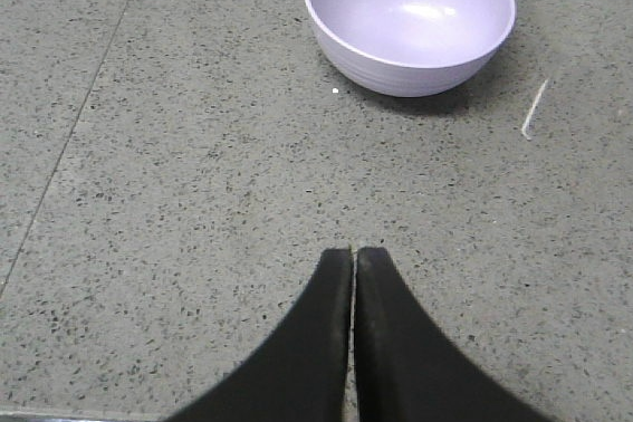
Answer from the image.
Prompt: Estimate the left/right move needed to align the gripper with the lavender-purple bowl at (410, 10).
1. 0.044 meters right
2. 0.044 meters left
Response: 1

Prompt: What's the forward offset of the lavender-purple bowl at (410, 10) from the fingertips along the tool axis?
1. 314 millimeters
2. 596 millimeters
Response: 1

